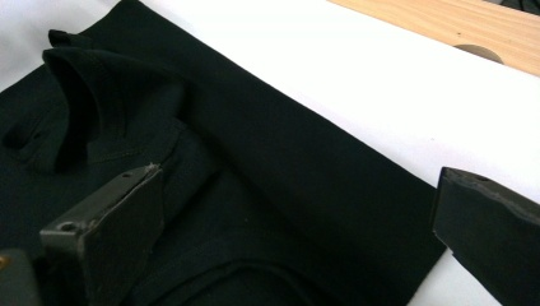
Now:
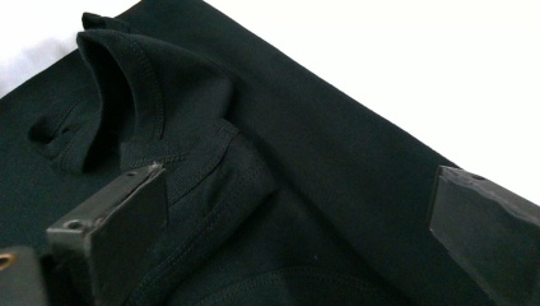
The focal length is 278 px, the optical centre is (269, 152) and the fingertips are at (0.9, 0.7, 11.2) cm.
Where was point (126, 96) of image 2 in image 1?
[90, 103]
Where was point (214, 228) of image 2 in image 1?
[167, 206]
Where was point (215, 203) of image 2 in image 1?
[166, 185]
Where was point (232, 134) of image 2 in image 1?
[181, 129]
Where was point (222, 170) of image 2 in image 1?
[173, 158]
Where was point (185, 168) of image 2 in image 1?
[142, 160]
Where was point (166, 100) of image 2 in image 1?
[126, 104]
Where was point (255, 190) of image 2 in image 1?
[199, 173]
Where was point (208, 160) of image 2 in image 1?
[161, 151]
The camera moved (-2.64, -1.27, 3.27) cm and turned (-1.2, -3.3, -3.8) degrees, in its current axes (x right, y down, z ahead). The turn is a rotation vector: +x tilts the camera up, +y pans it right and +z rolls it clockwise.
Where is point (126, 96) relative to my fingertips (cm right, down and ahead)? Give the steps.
Same point in image 1: (90, 103)
Lens distortion: small, but the point shifts too little to triangulate reliably
Estimated depth ~ 18.7 cm
Right of the camera = (x - centre x) * depth / focal length = (126 - 269) * 18.7 / 278 = -9.6 cm
Down from the camera = (y - centre y) * depth / focal length = (96 - 152) * 18.7 / 278 = -3.8 cm
From the fingertips = (right, down, depth) - fingertips = (-9.6, -3.8, 18.7) - (0.9, 0.7, 11.2) = (-10.5, -4.5, 7.5) cm
If I closed now, would that point be between the fingertips? no
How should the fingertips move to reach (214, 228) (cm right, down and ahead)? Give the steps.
Same point in image 1: (167, 206)
Lens distortion: small
Without the rotation = (167, 206) rotated by (1.2, 3.3, 3.8) degrees = (182, 193)
Disparity in y = 193 - 228 = -35 px
Pixels from centre = 193 - 152 = 41 px
Depth = (focal length * move down - pixels from centre * move ahead) / disparity = (278 * (-1.27) - 41 * 3.27) / (-35) = (-353.06 - 134.07) / (-35) = -487.13 / (-35) = 13.9 cm
Right of the camera = (x - centre x) * depth / focal length = (214 - 269) * 13.9 / 278 = -2.8 cm
Down from the camera = (y - centre y) * depth / focal length = (228 - 152) * 13.9 / 278 = 3.8 cm
From the fingertips = (right, down, depth) - fingertips = (-2.8, 3.8, 13.9) - (0.9, 0.7, 11.2) = (-3.7, 3.1, 2.7) cm
If I closed now, would that point be between the fingertips? no
